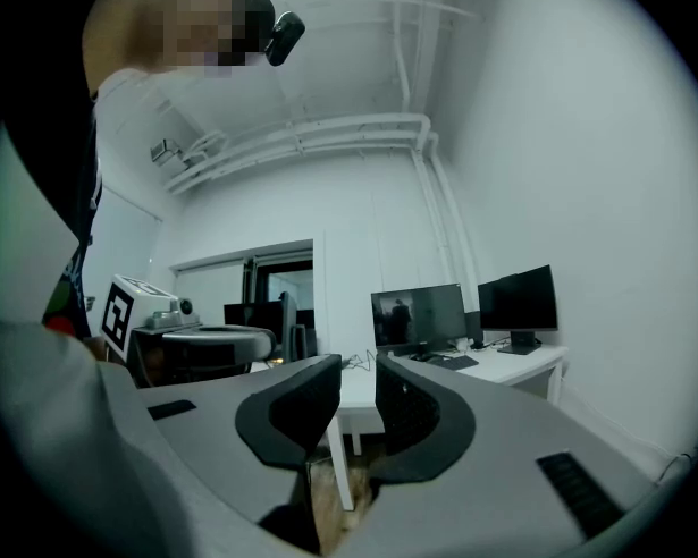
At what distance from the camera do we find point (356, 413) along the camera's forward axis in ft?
1.88

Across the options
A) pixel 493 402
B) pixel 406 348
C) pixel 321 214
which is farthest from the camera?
pixel 321 214

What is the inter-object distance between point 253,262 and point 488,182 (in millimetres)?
2328

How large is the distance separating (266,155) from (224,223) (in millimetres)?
891

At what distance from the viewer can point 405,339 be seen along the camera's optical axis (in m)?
1.02

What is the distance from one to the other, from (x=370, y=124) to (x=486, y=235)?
1615 millimetres

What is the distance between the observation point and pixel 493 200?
40.57 inches

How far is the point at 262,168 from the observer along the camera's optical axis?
1.82m

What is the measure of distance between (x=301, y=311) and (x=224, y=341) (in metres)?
1.40

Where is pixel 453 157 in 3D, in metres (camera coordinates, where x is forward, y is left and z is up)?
(1.448, -1.136, 1.338)

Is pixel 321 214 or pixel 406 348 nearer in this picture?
pixel 406 348

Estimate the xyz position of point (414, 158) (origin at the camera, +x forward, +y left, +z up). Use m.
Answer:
(1.491, -0.679, 1.263)

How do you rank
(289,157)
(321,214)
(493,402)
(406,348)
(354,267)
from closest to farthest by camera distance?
(493,402), (406,348), (354,267), (321,214), (289,157)

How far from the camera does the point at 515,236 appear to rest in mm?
865

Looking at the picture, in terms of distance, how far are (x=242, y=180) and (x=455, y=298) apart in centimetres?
260.4

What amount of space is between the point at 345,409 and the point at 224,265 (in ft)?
6.27

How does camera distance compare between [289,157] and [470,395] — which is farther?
[289,157]

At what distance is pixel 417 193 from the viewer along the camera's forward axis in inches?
58.21

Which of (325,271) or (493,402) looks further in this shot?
(325,271)

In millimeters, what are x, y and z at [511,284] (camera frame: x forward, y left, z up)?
(758, -930, -38)

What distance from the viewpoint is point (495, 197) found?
100.2 centimetres

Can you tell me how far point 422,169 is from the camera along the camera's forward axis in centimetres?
144.8

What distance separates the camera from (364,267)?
138.3 cm
